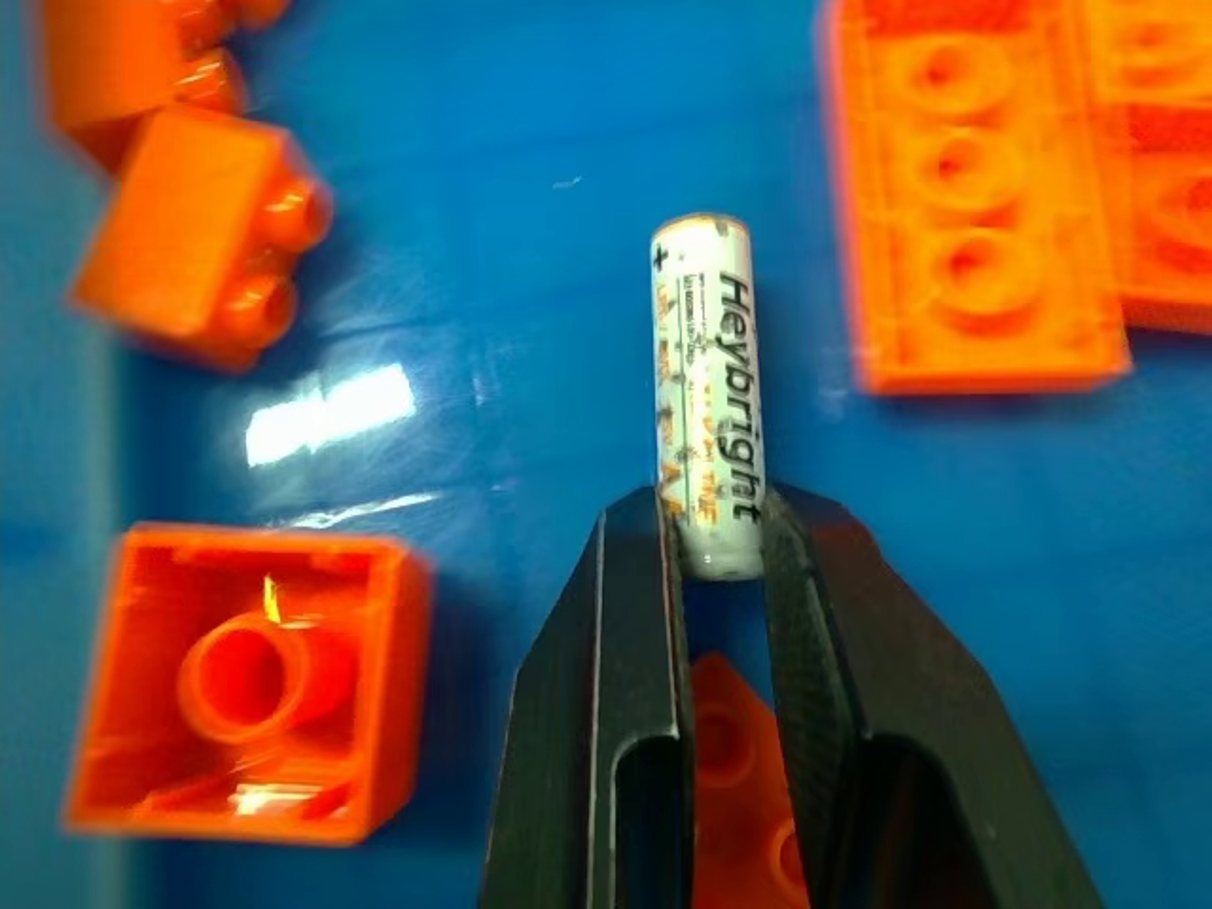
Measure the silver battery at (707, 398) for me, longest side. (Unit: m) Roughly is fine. I make the silver battery at (707, 398) about 0.05 m.
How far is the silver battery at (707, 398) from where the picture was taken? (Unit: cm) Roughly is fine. Close to 10 cm.
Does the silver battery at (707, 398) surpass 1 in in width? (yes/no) no
